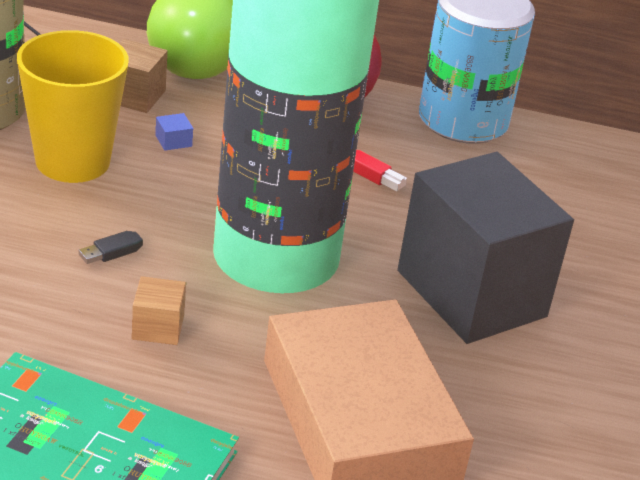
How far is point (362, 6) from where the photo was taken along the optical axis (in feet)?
2.663

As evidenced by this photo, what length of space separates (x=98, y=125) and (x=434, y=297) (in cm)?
26.4

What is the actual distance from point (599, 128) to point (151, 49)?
37.0 cm

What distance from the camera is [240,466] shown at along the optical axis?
0.798 meters

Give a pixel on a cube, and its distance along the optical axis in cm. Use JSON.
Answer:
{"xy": [158, 310], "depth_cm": 85.7}

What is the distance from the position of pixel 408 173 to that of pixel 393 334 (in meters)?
0.237

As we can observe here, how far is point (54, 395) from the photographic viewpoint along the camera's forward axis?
2.656ft

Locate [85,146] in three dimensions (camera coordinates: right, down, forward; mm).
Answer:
(-165, -66, 977)

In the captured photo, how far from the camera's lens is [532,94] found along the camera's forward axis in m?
1.411

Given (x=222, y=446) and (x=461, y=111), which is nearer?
(x=222, y=446)

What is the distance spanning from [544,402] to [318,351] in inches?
5.99

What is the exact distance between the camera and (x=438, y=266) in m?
0.911

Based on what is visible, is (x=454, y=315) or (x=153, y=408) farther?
(x=454, y=315)

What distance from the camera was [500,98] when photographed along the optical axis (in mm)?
1075

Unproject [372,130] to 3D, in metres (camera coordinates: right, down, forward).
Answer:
(0.042, -0.087, 1.098)

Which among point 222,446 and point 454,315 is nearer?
point 222,446

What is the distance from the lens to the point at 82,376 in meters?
0.843

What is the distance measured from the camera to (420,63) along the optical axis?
4.652 ft
